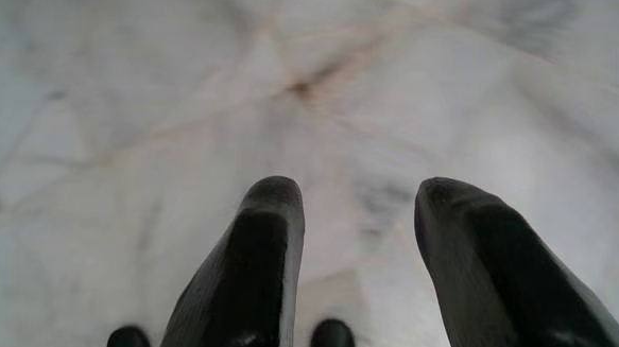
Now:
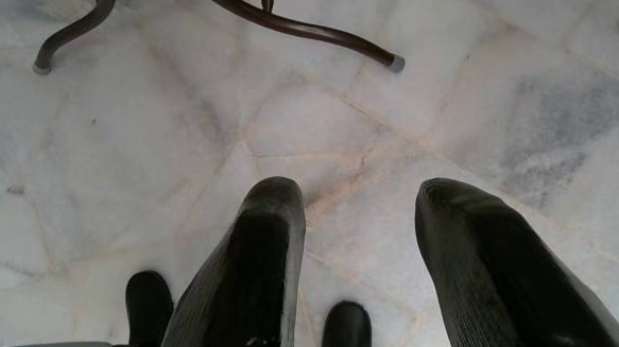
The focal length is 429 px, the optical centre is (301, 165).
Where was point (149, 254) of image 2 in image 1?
[185, 133]
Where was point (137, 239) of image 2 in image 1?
[174, 121]
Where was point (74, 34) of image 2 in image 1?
out of view
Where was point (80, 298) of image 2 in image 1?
[124, 179]
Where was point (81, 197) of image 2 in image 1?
[119, 92]
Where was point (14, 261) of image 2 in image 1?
[61, 154]
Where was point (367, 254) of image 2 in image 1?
[387, 110]
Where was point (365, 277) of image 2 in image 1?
[387, 130]
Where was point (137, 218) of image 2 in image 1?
[172, 103]
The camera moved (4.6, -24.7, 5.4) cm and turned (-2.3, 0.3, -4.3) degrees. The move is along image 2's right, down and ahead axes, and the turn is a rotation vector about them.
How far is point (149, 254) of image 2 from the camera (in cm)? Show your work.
Match in image 1: (185, 133)
Lens distortion: small
Without the rotation = (185, 133) rotated by (2.3, -0.3, 4.3) degrees = (185, 107)
Disparity in y = 107 - 254 = -147 px
Pixels from centre = 107 - 165 = -58 px
Depth = (focal length * move down - pixels from centre * move ahead) / disparity = (429 * (-24.7) - (-58) * 5.4) / (-147) = (-10596.3 - (-313.2)) / (-147) = -10283.1 / (-147) = 70.0 cm
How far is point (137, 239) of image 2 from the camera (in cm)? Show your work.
Match in image 1: (174, 121)
Lens distortion: small
Without the rotation = (174, 121) rotated by (2.3, -0.3, 4.3) degrees = (175, 94)
Disparity in y = 94 - 239 = -145 px
Pixels from centre = 94 - 165 = -71 px
Depth = (focal length * move down - pixels from centre * move ahead) / disparity = (429 * (-24.7) - (-71) * 5.4) / (-145) = (-10596.3 - (-383.4)) / (-145) = -10212.9 / (-145) = 70.4 cm
